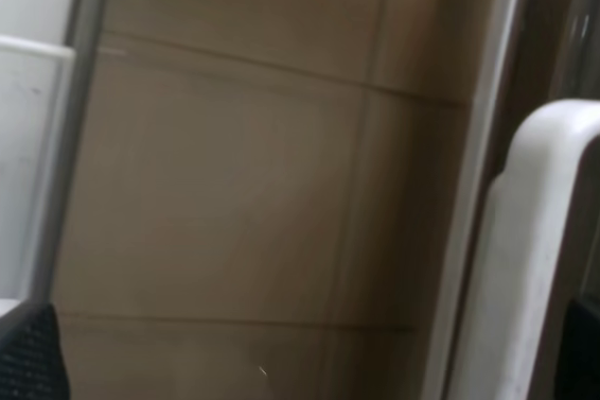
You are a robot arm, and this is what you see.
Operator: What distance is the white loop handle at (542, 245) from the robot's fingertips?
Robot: ~10.3 cm.
